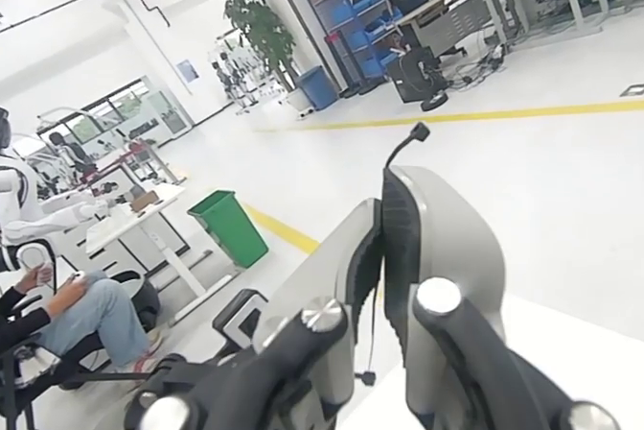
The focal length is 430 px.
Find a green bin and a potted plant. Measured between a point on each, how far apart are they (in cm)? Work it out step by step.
Green bin: pixel (220, 211), depth ≈ 250.8 cm
Potted plant: pixel (250, 14), depth ≈ 536.0 cm
Offset in the image plane ≈ 245.8 cm
Depth offset = 536.0 - 250.8 = 285.2 cm
Straight-line distance = √(offset in the image plane² + depth offset²) = √(245.8² + 285.2²) = 376.5 cm
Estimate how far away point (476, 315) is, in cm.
8.1
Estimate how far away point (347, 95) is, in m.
5.607
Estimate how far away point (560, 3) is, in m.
3.787
